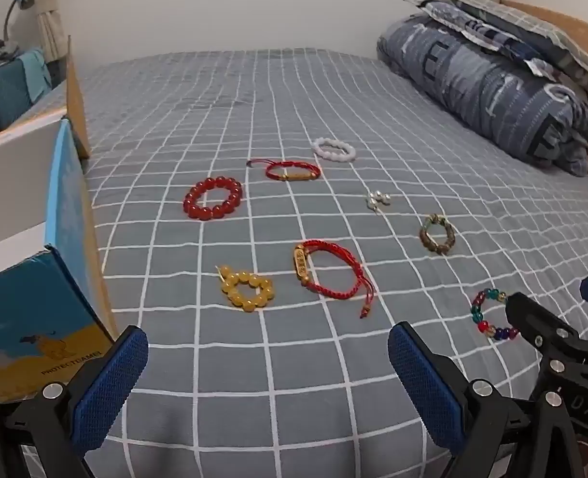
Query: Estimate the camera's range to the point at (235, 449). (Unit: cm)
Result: about 14.4cm
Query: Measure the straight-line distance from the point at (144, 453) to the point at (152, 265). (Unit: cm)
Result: about 16.6cm
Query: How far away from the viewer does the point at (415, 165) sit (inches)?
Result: about 17.8in
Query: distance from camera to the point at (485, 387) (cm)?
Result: about 6.4cm
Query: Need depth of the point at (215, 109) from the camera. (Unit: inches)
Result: about 24.6in
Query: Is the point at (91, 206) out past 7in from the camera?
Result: yes
